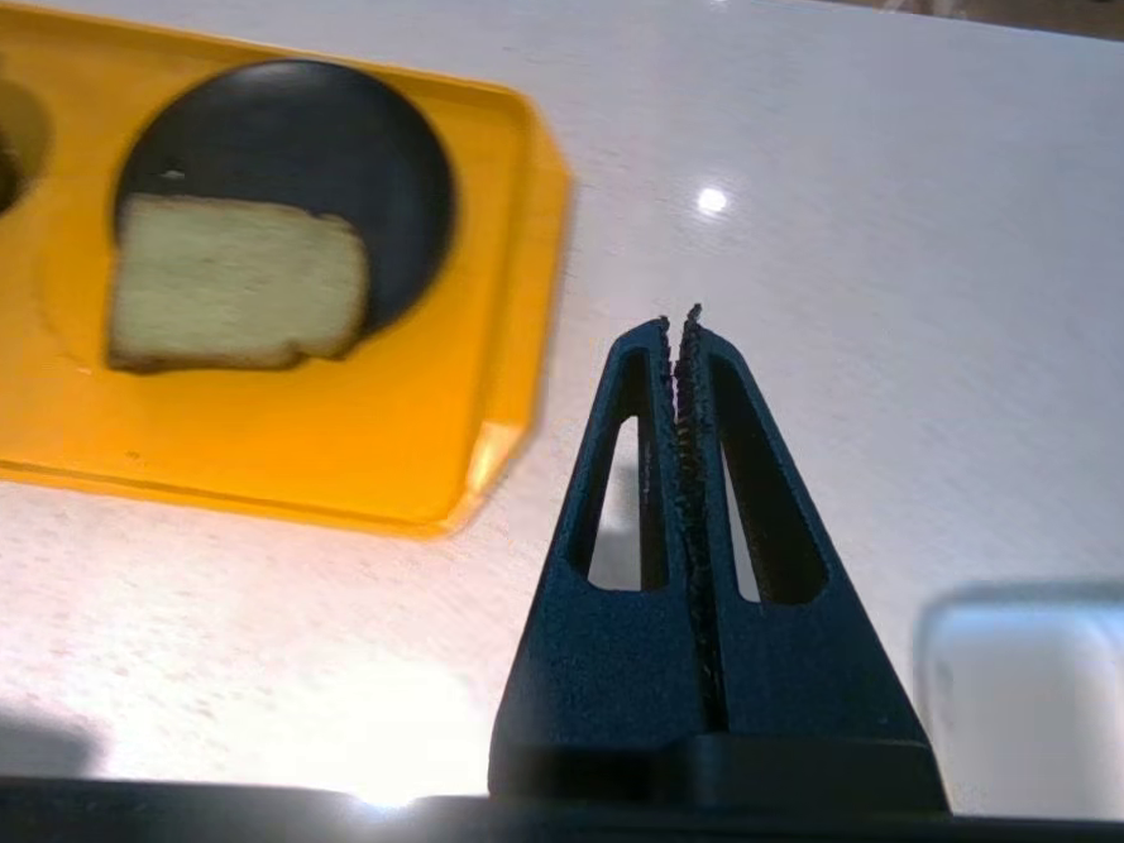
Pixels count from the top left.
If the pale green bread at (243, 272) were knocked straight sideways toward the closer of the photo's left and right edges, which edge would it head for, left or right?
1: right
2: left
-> 2
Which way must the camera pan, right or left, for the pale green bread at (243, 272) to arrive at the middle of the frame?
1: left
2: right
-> 1
